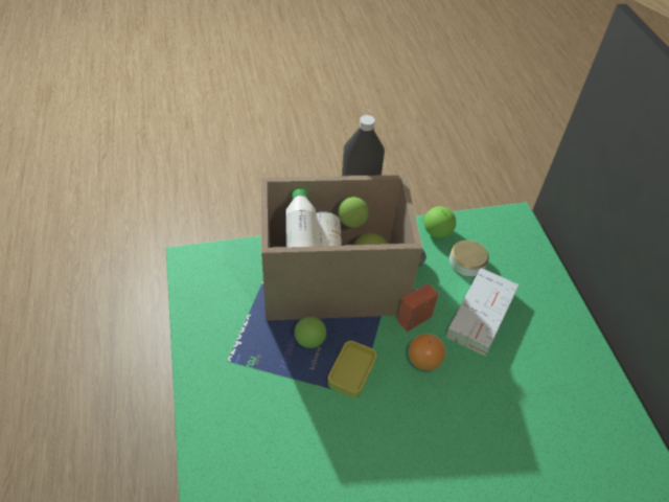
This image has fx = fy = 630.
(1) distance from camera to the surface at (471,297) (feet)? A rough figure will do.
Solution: 4
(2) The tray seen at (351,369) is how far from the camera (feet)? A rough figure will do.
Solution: 4
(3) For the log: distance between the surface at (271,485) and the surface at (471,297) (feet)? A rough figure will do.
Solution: 2
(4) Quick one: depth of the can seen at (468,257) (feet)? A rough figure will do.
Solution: 5
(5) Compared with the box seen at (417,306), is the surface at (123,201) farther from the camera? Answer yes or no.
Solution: Yes.
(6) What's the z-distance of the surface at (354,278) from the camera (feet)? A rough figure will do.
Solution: 4
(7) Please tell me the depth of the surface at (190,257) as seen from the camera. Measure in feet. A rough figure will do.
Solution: 5
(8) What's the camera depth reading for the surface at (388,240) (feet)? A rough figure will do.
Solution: 5
